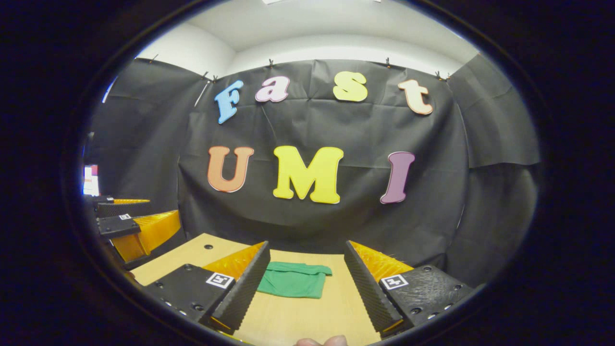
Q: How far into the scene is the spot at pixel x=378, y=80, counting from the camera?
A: The range from the camera to the spot at pixel x=378, y=80 is 751 mm.
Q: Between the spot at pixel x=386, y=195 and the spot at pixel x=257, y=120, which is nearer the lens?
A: Looking at the spot at pixel x=257, y=120 and the spot at pixel x=386, y=195, the camera sits closer to the spot at pixel x=386, y=195.
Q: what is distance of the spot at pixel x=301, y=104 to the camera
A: Relative to the camera, the spot at pixel x=301, y=104 sits at a depth of 813 mm.
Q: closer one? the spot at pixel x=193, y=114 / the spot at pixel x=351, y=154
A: Of the spot at pixel x=193, y=114 and the spot at pixel x=351, y=154, the one in front from the camera's view is the spot at pixel x=351, y=154.
